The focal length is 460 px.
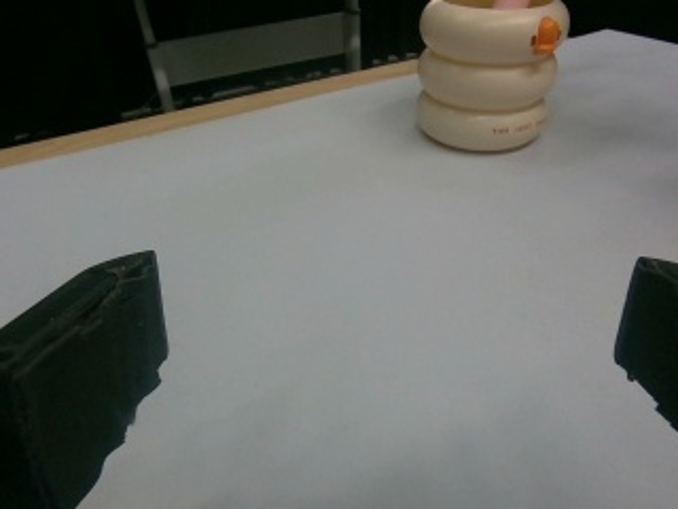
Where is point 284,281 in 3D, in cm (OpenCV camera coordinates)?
(-2.9, 1.4, 24.9)

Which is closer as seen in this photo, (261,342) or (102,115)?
(261,342)

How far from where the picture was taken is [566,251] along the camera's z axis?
257 millimetres

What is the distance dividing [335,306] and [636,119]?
33.2 cm

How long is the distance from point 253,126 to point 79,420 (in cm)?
37.7

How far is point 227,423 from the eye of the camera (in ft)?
0.605

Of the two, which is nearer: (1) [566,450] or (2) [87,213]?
(1) [566,450]

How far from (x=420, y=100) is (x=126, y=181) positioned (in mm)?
235

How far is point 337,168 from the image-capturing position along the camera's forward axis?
0.342 m

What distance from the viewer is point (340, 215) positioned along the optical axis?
295 mm

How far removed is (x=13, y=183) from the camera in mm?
345

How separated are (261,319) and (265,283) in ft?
0.085

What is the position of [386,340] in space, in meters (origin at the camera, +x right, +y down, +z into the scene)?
(0.022, 0.040, 0.214)

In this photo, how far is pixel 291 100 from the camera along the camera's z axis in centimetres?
45.5

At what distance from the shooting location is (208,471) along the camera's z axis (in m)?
0.170

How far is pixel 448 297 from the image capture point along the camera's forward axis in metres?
0.233

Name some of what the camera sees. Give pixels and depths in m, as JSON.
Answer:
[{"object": "cream holder", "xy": [490, 73], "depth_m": 0.311}]

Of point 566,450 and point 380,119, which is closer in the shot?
point 566,450
